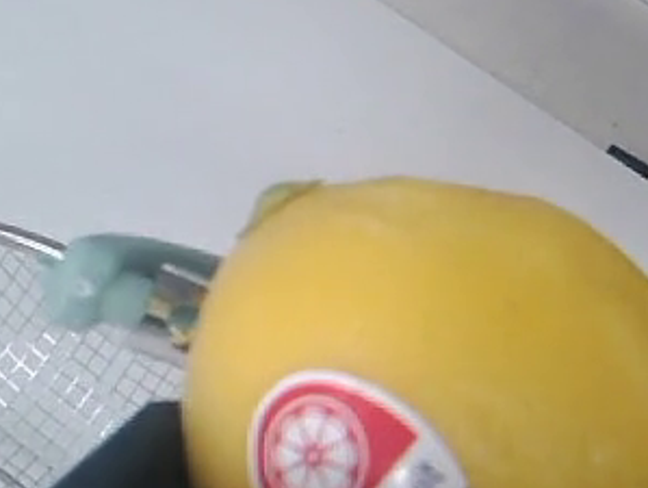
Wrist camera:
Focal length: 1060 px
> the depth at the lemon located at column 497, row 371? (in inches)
Approximately 3.7 inches.
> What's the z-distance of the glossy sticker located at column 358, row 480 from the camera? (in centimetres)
Approximately 9.4 centimetres.
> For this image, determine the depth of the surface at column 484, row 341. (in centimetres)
Approximately 9.4 centimetres.
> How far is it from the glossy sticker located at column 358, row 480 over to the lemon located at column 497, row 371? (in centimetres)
Approximately 1.5 centimetres.
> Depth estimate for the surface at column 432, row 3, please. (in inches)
Approximately 31.6 inches.
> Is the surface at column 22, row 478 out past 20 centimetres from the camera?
Yes.
